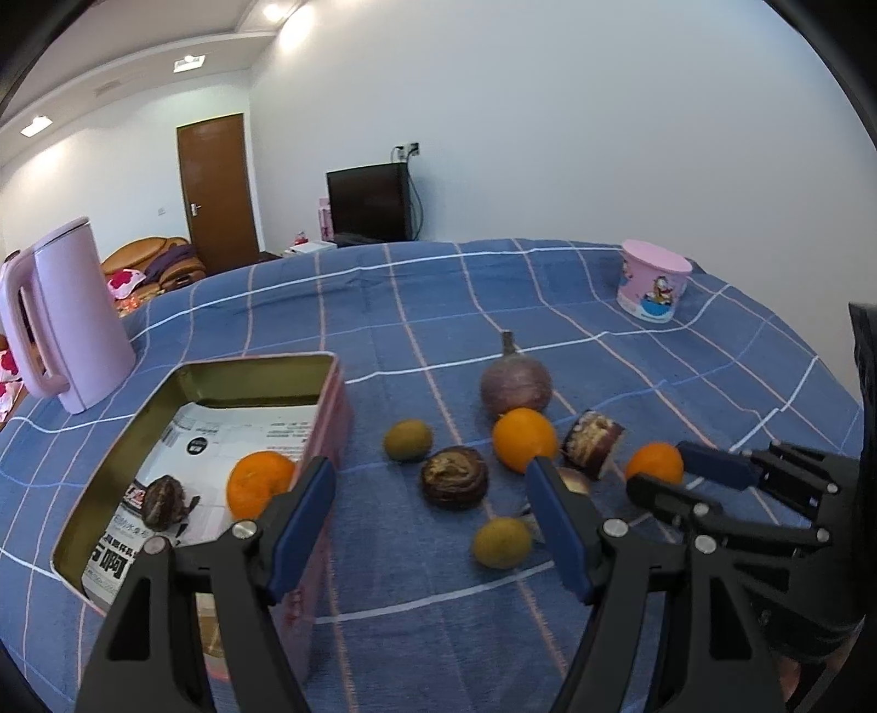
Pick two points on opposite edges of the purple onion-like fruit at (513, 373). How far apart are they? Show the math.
Physical size ~ 4.5 cm
Edge pixels: (480, 380), (546, 368)
Size in the image = sqrt((546 - 480)**2 + (380 - 368)**2) = 67 px
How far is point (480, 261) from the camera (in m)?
0.401
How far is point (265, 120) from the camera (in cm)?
249.5
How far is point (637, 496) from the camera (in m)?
0.132
